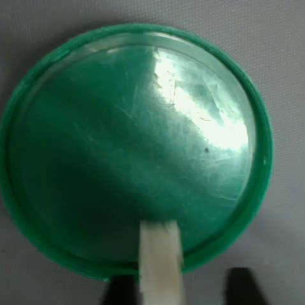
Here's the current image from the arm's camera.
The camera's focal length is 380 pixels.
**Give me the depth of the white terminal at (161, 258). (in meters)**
0.118 m

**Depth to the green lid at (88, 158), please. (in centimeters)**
12.8 cm

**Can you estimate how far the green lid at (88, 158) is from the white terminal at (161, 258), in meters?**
0.040 m

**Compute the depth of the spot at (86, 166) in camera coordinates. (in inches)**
5.1 in

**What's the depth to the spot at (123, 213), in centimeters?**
13.5 cm

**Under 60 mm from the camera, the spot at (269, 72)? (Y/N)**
N

